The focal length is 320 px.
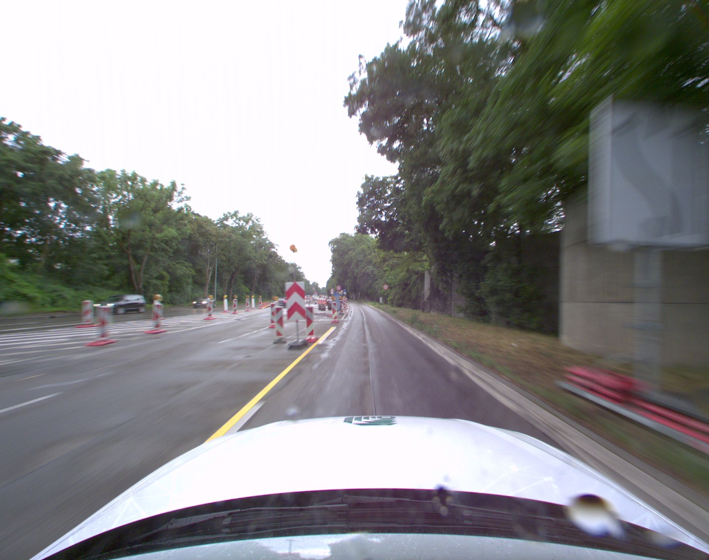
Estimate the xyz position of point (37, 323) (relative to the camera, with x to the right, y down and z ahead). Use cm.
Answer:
(-1766, 241, 1832)

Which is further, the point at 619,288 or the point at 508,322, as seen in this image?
the point at 508,322

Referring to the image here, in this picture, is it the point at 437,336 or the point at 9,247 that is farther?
the point at 9,247

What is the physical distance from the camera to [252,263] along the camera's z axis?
6494cm

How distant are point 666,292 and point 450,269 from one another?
14.1 metres

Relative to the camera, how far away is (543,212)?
6998 millimetres

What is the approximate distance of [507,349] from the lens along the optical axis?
303 inches

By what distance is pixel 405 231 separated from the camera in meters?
28.7

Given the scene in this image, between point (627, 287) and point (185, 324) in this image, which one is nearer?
point (627, 287)

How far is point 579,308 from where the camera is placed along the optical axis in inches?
307

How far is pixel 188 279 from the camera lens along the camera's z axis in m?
50.2

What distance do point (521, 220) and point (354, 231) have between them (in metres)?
21.0

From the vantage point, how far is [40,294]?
26.0 meters

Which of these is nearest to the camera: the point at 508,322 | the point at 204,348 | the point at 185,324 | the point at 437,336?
the point at 204,348

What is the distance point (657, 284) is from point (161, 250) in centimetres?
4328

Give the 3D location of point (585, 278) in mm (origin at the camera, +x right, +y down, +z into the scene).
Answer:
(5700, -35, 7604)

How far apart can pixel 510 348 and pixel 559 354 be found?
111cm

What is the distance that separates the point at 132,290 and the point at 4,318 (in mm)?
15654

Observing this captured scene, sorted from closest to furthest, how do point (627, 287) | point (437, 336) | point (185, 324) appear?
point (627, 287) < point (437, 336) < point (185, 324)

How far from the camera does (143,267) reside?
34.7 meters

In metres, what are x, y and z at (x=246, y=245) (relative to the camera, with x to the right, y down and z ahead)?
(-18.42, -5.79, 55.51)

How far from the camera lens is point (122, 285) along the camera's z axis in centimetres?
3533

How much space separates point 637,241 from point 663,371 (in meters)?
3.51
